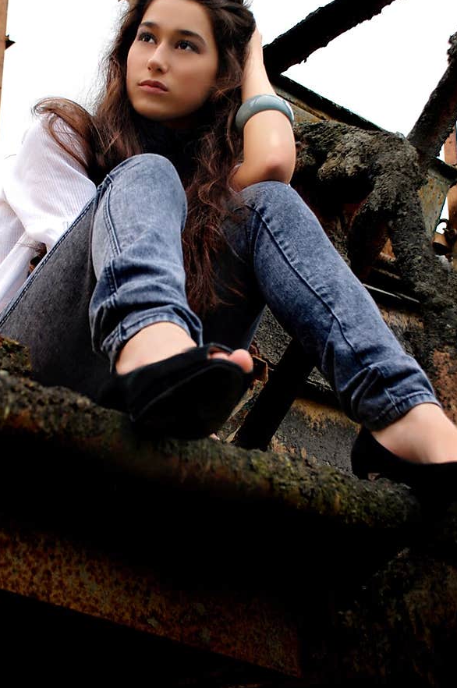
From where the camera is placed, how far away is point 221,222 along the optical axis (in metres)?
1.89

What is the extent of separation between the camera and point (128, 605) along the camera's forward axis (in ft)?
4.59

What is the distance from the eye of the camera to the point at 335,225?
4183 mm

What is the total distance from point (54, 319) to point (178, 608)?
0.61 m

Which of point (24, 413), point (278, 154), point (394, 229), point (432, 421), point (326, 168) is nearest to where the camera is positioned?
point (24, 413)

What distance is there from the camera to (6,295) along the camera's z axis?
2.03 meters

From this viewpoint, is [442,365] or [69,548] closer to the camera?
[69,548]

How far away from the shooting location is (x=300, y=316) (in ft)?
5.57

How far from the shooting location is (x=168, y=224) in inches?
62.4

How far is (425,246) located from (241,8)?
2.45ft

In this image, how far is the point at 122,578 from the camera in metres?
1.41

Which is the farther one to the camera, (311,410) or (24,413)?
(311,410)

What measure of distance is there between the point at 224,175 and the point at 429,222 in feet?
11.1

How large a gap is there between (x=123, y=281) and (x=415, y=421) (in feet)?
1.69

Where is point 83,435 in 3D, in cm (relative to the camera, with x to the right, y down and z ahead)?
(-18, 12, 123)

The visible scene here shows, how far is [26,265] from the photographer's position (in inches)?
79.8

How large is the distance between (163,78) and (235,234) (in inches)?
20.9

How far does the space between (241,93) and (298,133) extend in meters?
1.38

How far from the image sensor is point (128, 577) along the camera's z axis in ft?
4.64

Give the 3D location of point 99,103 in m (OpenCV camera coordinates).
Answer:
(-0.31, -0.57, 2.29)

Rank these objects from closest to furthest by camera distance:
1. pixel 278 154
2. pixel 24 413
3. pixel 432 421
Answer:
pixel 24 413, pixel 432 421, pixel 278 154

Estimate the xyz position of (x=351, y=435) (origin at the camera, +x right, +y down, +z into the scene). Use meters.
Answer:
(0.53, 0.39, 4.20)

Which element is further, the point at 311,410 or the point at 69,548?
the point at 311,410
